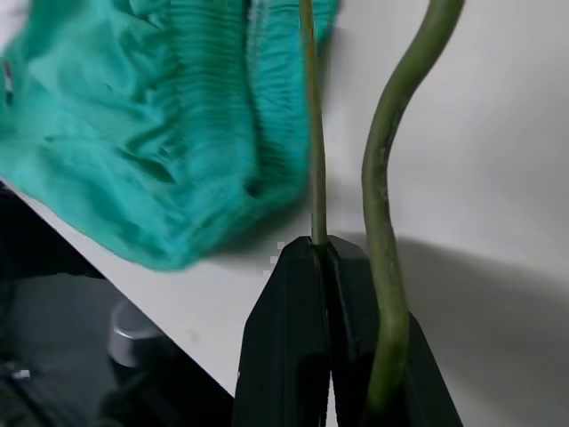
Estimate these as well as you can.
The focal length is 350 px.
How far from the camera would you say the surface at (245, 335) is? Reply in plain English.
About 0.063 meters from the camera.

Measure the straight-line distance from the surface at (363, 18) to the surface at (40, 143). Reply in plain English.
I get 0.184 meters.

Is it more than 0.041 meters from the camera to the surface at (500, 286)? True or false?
true

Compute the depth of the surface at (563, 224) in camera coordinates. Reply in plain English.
Around 0.080 meters.

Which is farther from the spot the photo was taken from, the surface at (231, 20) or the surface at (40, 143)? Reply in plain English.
I'd go with the surface at (40, 143).

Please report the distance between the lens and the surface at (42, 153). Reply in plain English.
It's about 0.189 meters away.

